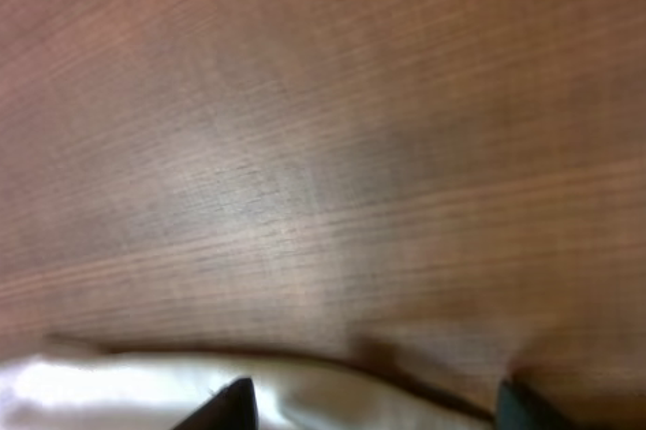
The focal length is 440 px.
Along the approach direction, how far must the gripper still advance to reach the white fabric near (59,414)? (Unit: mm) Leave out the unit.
46
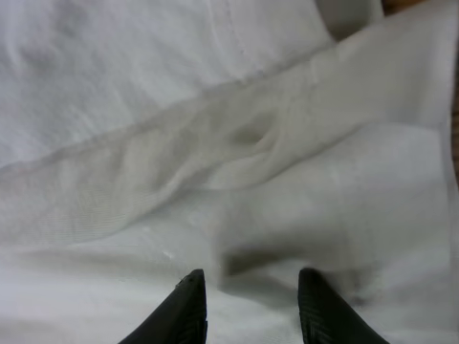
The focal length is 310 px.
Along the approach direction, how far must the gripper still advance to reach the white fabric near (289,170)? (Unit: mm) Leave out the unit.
7
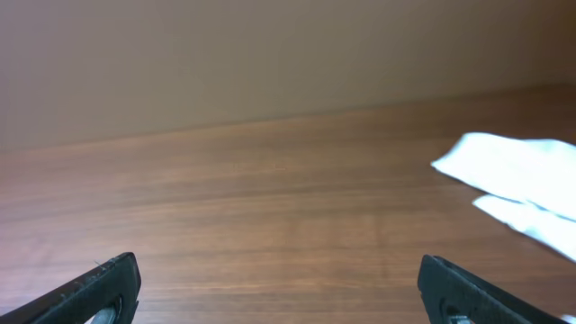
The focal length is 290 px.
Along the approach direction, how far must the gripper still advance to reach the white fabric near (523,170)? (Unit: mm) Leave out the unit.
266
